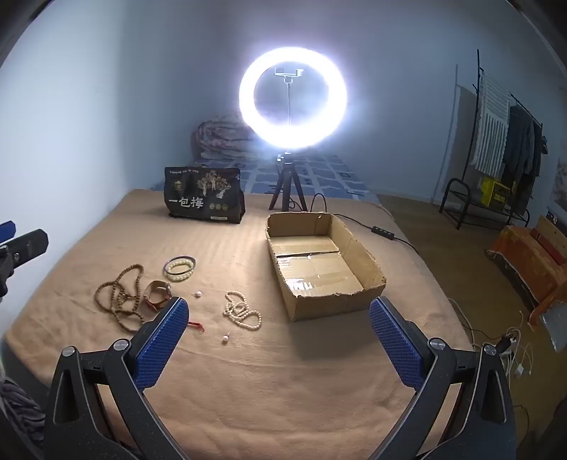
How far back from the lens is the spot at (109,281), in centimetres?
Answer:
roughly 34.1 cm
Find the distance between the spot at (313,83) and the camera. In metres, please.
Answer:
roughly 0.417 m
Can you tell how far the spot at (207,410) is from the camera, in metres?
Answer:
roughly 0.191 m
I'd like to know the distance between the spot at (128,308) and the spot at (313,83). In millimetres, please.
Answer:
roughly 606 mm
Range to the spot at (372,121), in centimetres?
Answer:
roughly 150.0 cm
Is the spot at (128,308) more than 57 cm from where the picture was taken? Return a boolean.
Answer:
false
